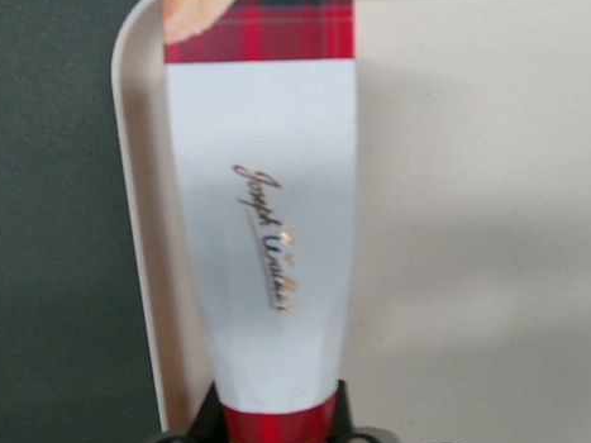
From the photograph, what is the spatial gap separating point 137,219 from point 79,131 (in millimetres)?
39

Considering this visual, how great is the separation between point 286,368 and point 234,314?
0.69 inches

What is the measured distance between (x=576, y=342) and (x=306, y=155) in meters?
0.169

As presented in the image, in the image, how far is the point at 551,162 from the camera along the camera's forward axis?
0.189m

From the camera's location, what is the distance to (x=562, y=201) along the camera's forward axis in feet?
0.630

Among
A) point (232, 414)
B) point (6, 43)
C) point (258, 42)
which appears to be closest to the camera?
point (258, 42)

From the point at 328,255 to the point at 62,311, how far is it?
13.2 centimetres

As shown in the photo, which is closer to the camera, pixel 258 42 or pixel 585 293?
pixel 258 42

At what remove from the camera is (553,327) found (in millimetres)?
201

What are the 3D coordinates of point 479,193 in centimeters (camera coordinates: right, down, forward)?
(7.1, -1.1, 19.0)

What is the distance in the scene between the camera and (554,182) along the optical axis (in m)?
0.191

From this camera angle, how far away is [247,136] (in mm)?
97

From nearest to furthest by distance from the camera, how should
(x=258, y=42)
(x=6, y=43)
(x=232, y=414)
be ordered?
(x=258, y=42) → (x=232, y=414) → (x=6, y=43)

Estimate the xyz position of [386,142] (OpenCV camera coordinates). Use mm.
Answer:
(34, -29, 184)

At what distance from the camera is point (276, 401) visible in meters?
0.112

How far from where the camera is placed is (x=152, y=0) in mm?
169

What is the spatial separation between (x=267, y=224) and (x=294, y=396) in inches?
1.64

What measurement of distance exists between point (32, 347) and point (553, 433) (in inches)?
8.72

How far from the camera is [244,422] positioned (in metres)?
0.115

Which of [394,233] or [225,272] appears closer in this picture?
[225,272]

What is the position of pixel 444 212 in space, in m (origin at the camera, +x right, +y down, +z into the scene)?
(0.058, -0.004, 0.190)

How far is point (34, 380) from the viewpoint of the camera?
0.193 m
